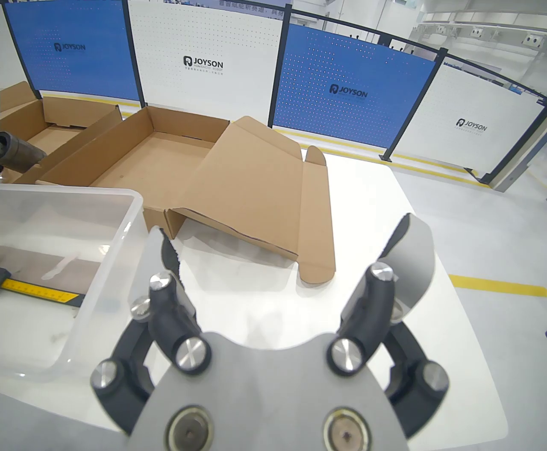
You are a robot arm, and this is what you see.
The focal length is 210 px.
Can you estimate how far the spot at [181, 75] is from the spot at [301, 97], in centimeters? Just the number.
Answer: 125
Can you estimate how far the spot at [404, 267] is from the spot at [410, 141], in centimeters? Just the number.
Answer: 275
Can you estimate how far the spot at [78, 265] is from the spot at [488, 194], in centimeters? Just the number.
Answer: 333
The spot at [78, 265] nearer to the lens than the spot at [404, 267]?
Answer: no
